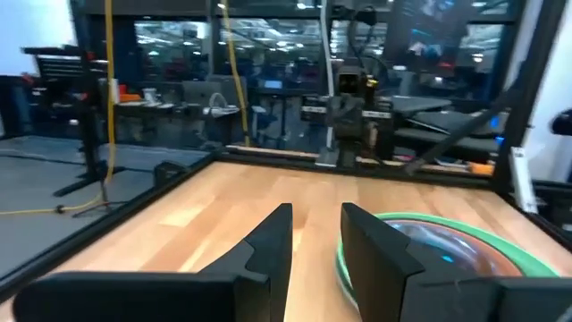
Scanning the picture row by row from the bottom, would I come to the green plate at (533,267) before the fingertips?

yes

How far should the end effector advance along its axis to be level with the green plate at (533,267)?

19.5 centimeters

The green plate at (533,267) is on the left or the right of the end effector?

right

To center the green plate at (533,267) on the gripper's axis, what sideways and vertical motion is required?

right: 29.3 centimeters and down: 18.7 centimeters

